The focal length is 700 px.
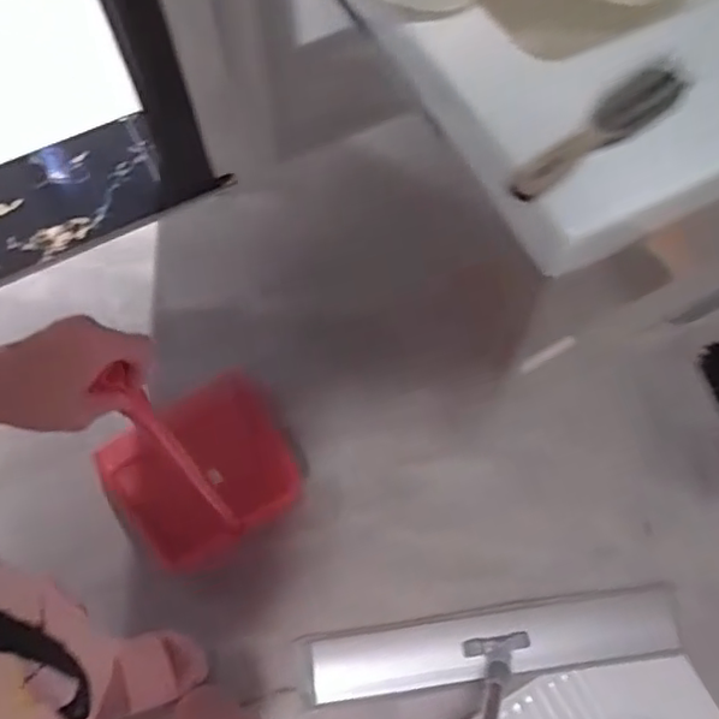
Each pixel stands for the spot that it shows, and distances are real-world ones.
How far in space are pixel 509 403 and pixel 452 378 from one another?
0.129 m

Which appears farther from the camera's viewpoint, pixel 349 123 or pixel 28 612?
pixel 349 123

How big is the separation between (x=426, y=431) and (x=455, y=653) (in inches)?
14.43

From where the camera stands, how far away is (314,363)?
136.5 centimetres

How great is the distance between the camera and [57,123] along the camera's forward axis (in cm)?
210.9

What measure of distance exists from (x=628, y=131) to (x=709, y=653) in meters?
0.983

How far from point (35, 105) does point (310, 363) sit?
4.378 ft

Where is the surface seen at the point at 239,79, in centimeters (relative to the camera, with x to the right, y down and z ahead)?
(-21.3, -49.8, 123.6)

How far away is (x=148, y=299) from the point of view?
130.5cm

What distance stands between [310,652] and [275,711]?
0.096 m

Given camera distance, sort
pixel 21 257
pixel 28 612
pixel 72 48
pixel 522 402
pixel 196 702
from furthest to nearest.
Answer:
1. pixel 72 48
2. pixel 21 257
3. pixel 522 402
4. pixel 196 702
5. pixel 28 612

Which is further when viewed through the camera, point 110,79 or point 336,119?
point 110,79

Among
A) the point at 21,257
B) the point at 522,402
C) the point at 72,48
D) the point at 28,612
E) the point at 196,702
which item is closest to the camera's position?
the point at 28,612

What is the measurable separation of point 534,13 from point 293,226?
0.801 metres

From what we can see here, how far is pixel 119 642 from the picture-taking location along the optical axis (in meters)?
1.079

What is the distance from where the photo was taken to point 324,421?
1290 millimetres

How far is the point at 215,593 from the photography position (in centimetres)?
111.9

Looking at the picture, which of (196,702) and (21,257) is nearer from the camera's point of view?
(196,702)

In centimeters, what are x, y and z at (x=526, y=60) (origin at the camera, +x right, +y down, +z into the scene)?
(12.4, -22.2, 51.5)

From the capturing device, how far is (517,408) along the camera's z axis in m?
1.192

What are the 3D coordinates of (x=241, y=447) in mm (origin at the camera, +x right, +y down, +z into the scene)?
(-186, 139, 1097)

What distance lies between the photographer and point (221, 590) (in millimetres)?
1121

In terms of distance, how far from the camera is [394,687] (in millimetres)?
1067
